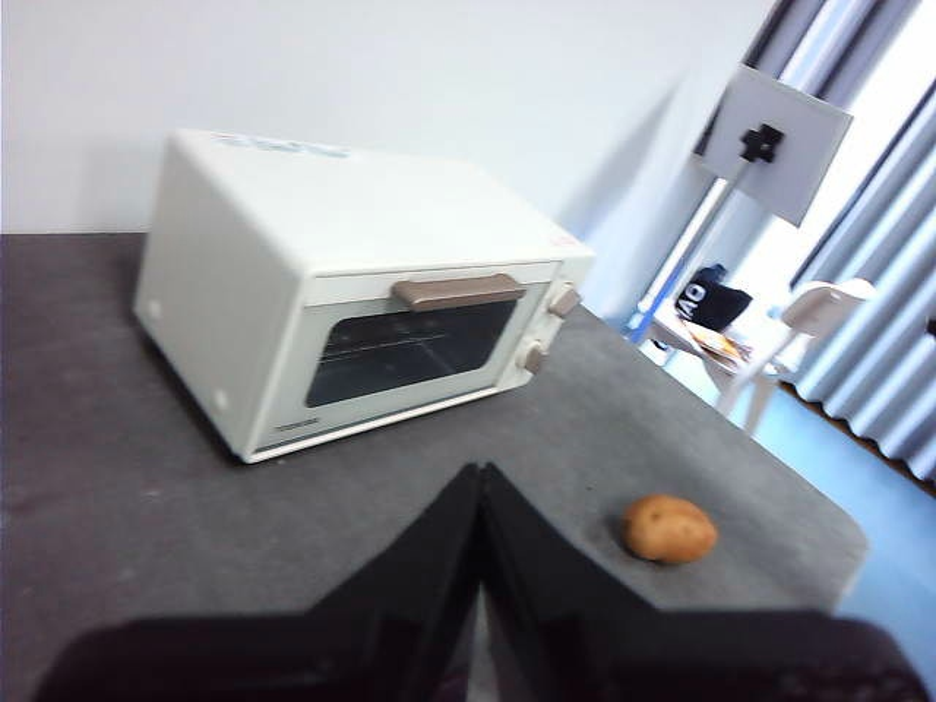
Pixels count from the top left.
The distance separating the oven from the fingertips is 366 millimetres.
